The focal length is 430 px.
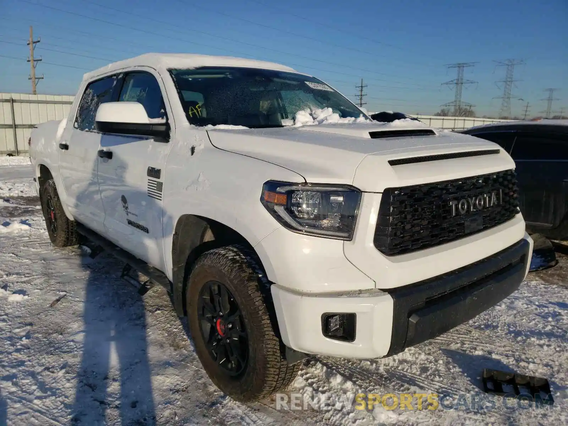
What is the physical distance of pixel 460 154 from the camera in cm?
232

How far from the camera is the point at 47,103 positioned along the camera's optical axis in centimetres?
1919

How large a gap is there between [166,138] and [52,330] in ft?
5.77

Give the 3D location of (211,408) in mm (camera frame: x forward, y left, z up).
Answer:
(2404, 408, -1107)

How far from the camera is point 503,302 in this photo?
3.76m

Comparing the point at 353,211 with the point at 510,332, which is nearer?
the point at 353,211

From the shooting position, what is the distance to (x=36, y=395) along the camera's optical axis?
8.11 ft

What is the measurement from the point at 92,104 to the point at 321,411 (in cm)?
359

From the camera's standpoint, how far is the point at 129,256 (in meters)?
3.59

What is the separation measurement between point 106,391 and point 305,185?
1.73 m

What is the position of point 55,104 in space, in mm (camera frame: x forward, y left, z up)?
(19531, 10506, 4964)

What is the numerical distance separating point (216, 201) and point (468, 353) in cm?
206

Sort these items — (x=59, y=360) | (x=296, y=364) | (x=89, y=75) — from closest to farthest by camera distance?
1. (x=296, y=364)
2. (x=59, y=360)
3. (x=89, y=75)

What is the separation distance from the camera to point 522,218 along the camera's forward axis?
2814 mm

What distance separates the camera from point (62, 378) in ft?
8.65

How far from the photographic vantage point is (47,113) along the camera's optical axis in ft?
63.3

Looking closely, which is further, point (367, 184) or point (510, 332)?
point (510, 332)

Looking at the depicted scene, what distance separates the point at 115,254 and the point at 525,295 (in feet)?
12.4

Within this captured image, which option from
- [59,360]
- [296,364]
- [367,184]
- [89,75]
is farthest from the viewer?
[89,75]

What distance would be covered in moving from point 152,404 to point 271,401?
0.67 metres

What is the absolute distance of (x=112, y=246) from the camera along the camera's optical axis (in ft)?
12.8

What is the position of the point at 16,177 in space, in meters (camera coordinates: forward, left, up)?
(11.66, 7.33, 0.98)

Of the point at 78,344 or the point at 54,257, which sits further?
the point at 54,257
